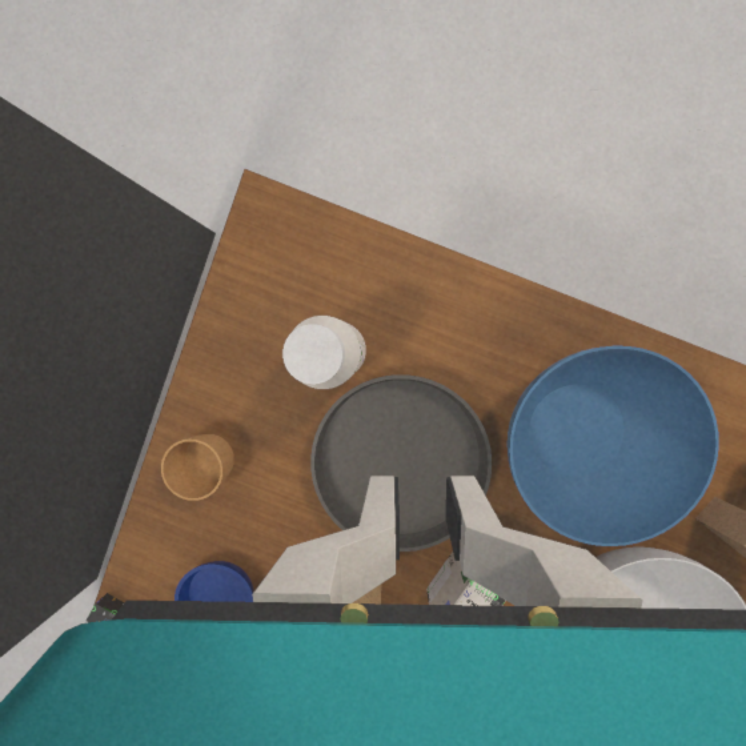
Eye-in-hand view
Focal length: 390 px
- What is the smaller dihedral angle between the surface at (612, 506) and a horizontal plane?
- about 57°
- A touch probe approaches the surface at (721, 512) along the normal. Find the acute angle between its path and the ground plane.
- about 0°
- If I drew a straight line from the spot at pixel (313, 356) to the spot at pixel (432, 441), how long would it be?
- about 134 mm
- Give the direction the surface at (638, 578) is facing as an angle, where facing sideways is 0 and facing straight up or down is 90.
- about 90°
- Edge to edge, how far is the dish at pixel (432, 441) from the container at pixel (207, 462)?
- about 62 mm
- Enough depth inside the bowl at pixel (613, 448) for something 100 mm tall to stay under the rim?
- no
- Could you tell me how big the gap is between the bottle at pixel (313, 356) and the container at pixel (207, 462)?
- about 88 mm
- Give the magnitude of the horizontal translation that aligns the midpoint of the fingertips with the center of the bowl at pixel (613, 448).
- about 129 mm
